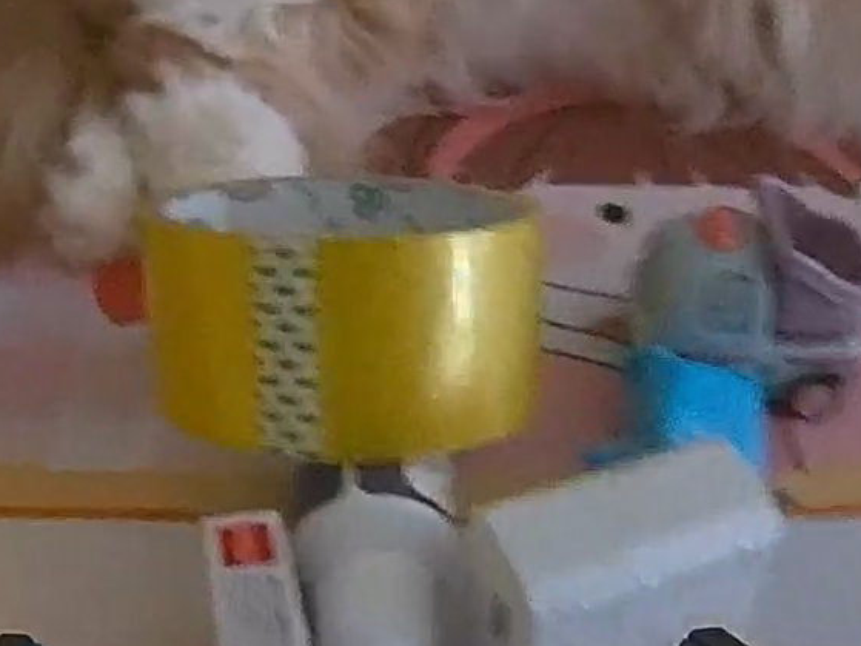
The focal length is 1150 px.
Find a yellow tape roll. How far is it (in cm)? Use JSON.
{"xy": [324, 318], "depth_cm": 20.2}
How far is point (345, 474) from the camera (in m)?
0.210
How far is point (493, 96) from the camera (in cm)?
37.2
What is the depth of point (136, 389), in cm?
27.4
